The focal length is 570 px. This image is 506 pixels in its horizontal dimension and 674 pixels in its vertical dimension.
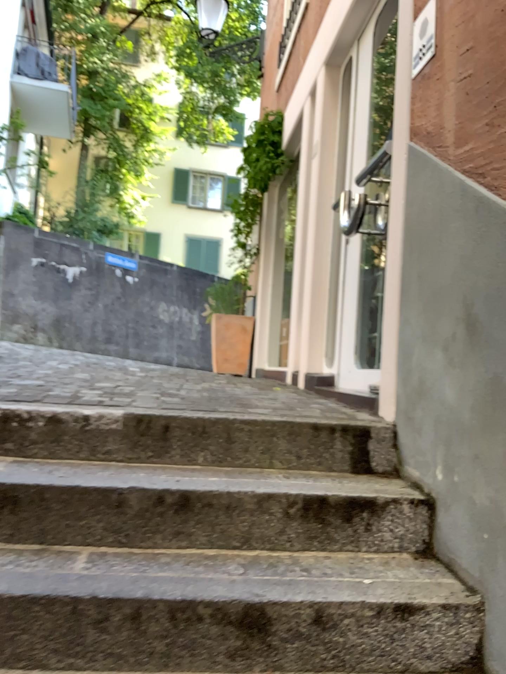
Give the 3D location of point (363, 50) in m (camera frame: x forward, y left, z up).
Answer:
(3.24, -0.63, 1.63)

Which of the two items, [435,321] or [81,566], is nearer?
[81,566]

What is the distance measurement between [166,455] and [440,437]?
33.2 inches

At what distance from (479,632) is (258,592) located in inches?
20.4

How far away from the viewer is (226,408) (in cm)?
211

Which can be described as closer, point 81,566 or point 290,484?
point 81,566

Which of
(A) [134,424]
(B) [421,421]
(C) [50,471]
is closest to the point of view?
(C) [50,471]

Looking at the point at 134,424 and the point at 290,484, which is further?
the point at 134,424

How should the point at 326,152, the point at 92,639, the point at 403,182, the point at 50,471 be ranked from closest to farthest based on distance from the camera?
the point at 92,639, the point at 50,471, the point at 403,182, the point at 326,152

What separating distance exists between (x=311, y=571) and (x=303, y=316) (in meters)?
2.51

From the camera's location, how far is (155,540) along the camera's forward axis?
1.51 meters

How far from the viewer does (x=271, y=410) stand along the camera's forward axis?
6.78 feet

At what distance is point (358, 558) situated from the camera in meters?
1.52

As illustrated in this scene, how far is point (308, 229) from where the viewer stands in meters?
3.98

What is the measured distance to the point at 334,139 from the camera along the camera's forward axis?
3.70m

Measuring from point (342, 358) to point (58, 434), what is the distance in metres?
1.68

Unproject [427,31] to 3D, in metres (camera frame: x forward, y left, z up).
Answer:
(1.88, -0.57, 1.00)

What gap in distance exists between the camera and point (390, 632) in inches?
50.5

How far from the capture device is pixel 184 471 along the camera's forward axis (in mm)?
1660

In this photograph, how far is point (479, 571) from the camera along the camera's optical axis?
1.31 metres

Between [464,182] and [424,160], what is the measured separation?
31cm

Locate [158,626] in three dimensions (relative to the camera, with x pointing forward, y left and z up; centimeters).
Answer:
(123, 21, -63)

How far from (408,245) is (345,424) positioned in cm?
64
